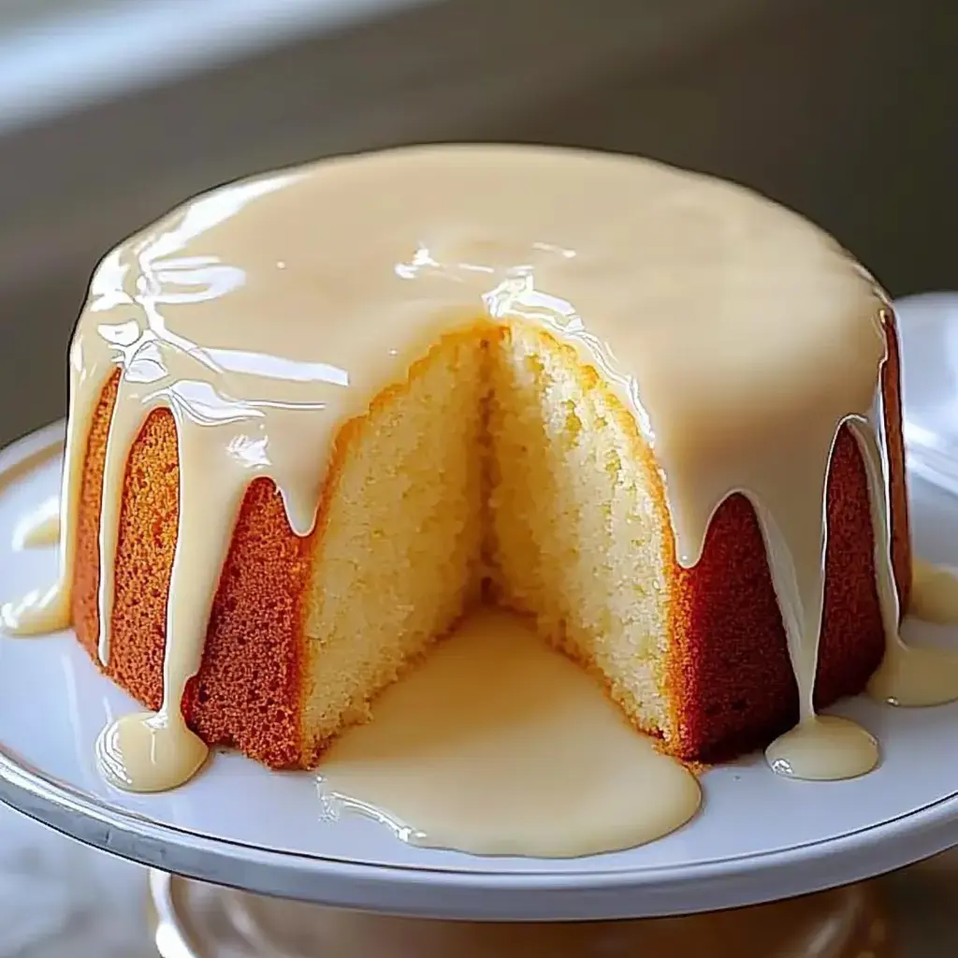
Looking at this photo, what's the depth of the glazed cake near <484, 448>?
[A] 11.9 inches
[B] 25.4 inches
Answer: [B] 25.4 inches
Let me know the depth of the point at <342, 386>.
[A] 40.5 inches
[B] 22.9 inches
[C] 71.6 inches
Answer: [B] 22.9 inches
what is distance of the point at <708, 525> to the camera
[A] 22.7 inches
[B] 45.3 inches
Answer: [A] 22.7 inches
